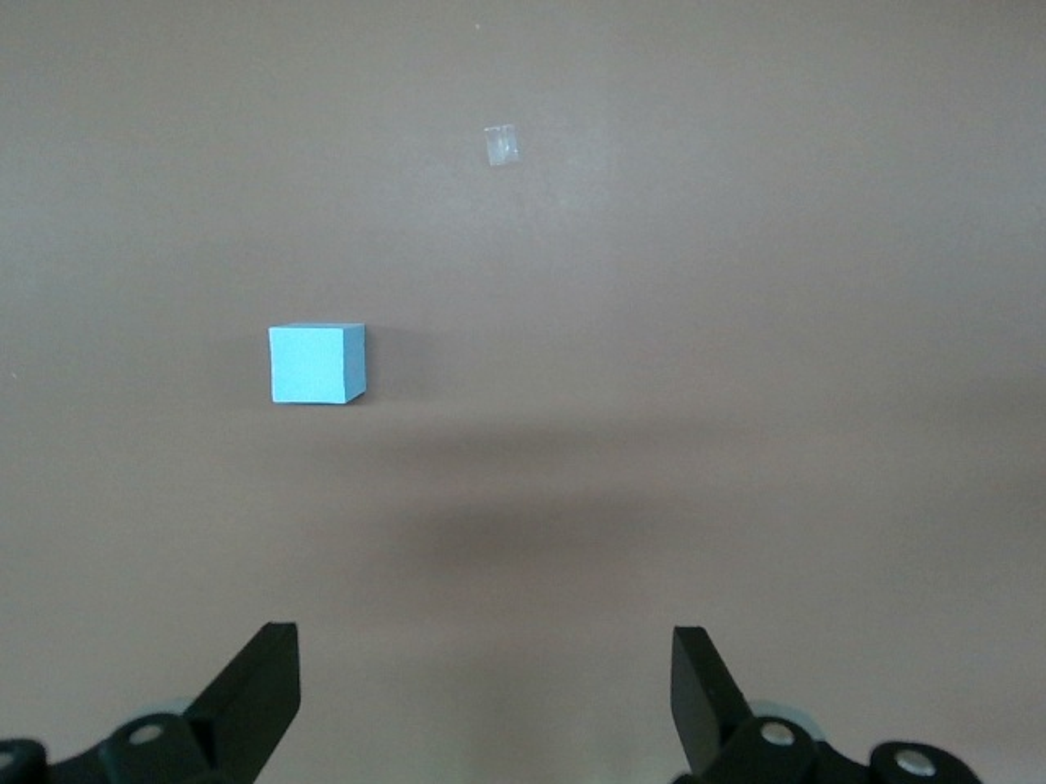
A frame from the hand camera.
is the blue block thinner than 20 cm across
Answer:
yes
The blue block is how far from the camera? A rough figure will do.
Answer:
50 cm
